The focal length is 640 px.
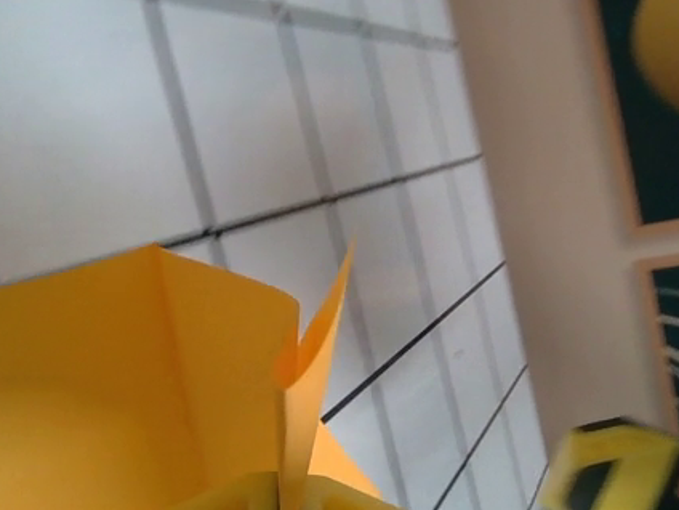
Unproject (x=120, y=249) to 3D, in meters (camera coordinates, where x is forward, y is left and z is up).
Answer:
(0.210, 0.075, 0.002)

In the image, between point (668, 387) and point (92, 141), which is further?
point (668, 387)

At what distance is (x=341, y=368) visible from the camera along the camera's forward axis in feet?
1.060

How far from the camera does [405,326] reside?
0.399m

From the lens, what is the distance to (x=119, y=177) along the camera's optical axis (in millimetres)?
215

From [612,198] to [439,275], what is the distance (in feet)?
0.820

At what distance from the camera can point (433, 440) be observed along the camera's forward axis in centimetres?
40.6

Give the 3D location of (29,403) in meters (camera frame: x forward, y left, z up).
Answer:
(0.173, 0.089, -0.043)

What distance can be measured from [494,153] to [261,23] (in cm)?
38.9

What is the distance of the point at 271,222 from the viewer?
0.954 ft

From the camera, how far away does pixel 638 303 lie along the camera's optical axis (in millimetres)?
626

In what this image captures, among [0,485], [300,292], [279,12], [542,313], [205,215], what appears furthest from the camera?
[542,313]

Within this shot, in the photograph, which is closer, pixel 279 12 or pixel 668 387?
pixel 279 12

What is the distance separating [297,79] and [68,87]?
15.1cm

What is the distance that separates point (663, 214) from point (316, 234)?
0.416m

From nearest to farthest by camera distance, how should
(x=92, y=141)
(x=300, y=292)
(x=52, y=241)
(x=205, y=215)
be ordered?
(x=52, y=241) < (x=92, y=141) < (x=205, y=215) < (x=300, y=292)

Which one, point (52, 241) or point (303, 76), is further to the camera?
point (303, 76)

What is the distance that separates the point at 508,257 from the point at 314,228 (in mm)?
389

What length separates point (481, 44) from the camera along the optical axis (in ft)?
2.098

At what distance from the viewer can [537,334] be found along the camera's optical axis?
2.196 ft

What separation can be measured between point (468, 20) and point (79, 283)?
1.794ft

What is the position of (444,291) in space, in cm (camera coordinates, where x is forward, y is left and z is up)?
(46.3, -7.4, -2.6)

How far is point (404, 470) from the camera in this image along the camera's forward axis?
364 mm
